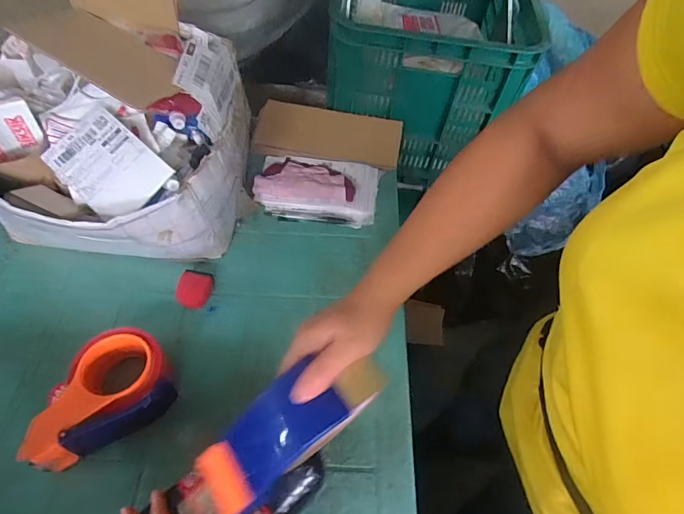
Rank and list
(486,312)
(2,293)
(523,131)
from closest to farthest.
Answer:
(523,131), (2,293), (486,312)

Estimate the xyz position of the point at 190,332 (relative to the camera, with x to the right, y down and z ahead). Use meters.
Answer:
(-0.204, 0.102, 0.560)

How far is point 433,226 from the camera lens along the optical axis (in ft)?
1.237

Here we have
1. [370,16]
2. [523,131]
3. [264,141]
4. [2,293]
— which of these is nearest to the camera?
[523,131]

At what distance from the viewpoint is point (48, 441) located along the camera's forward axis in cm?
42.7

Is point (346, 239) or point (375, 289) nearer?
point (375, 289)

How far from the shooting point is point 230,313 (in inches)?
22.87

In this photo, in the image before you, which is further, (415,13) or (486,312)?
(486,312)

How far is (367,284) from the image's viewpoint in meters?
0.364

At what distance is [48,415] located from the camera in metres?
0.438

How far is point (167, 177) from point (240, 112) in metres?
0.166

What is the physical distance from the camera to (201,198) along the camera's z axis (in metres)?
0.534

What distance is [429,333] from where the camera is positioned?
1188 mm

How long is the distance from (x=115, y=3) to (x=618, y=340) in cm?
80.2

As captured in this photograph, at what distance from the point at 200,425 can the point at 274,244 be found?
27.5 centimetres

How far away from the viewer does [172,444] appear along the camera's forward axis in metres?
0.498

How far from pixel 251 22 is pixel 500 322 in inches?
44.99

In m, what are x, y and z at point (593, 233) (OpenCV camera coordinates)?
(0.142, -0.013, 0.234)

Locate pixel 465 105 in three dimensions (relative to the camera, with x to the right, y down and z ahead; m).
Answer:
(0.221, -0.272, 0.747)

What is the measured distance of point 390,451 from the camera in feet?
1.614

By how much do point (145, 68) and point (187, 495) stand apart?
21.88 inches

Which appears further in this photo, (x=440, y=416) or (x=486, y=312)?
(x=486, y=312)

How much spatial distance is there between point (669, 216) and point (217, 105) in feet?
1.705
